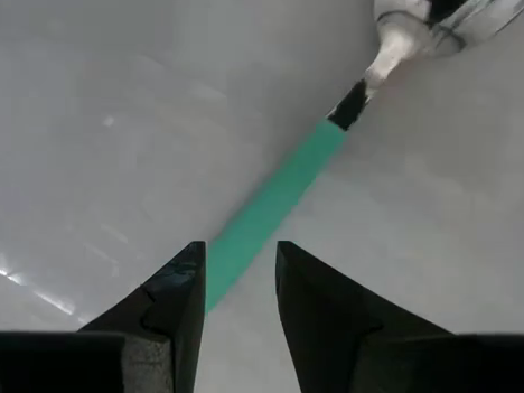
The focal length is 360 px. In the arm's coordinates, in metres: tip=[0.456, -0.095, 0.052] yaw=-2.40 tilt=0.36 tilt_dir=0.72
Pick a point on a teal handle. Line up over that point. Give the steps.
Teal handle: pixel (234, 248)
Going straight down, the gripper lands at: (273, 209)
Error right in the image ≈ -0.017 m
Error up in the image ≈ -0.021 m
Image right, in the arm's axes = (cos(yaw), sin(yaw)) = (cos(-2.40), sin(-2.40)) = (-0.737, -0.675)
Image up, in the arm's axes = (-sin(yaw), cos(yaw)) = (0.675, -0.737)
Move = error right · image right + error up · image up = -0.017 · (-0.737, -0.675) + (-0.021) · (0.675, -0.737) = (-0.002, 0.027) m
Target = tip + move = (0.456, -0.095) + (-0.002, 0.027) = (0.454, -0.068) m
Distance to move = √((-0.002)² + 0.027²) = 0.027 m
Already lined up (within 0.02 m)? 0.027 ≥ 0.02, so no
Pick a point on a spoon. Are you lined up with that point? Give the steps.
Spoon: pixel (433, 22)
Going straight down, the gripper lands at: (273, 209)
Error right in the image ≈ 0.045 m
Error up in the image ≈ 0.066 m
Image right, in the arm's axes = (cos(yaw), sin(yaw)) = (cos(-2.40), sin(-2.40)) = (-0.737, -0.675)
Image up, in the arm's axes = (-sin(yaw), cos(yaw)) = (0.675, -0.737)
Move = error right · image right + error up · image up = 0.045 · (-0.737, -0.675) + 0.066 · (0.675, -0.737) = (0.011, -0.079) m
Target = tip + move = (0.456, -0.095) + (0.011, -0.079) = (0.467, -0.174) m
Distance to move = √(0.011² + (-0.079)²) = 0.080 m
Lined up (within 0.02 m)? 0.080 ≥ 0.02, so no
